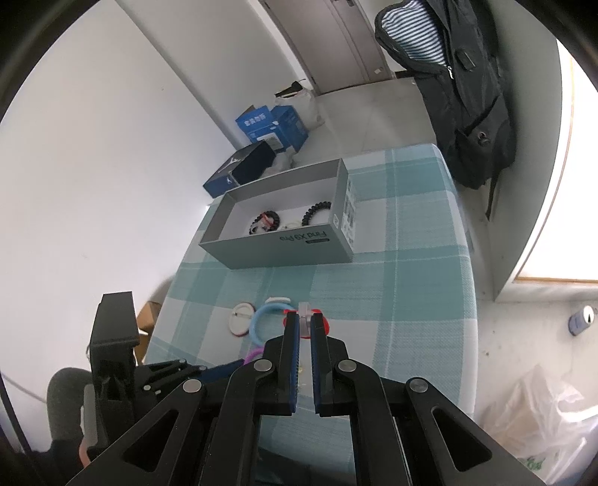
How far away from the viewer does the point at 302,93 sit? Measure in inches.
Depth: 49.8 in.

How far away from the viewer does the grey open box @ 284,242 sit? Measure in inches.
Depth: 8.9 in.

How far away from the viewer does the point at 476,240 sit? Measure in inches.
Depth: 21.9 in.

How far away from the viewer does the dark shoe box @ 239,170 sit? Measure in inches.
Depth: 39.6 in.

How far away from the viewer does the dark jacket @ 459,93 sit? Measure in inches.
Depth: 9.3 in.

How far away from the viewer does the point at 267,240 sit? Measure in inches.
Depth: 9.1 in.

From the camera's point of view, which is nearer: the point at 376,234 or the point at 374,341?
Looks like the point at 374,341.

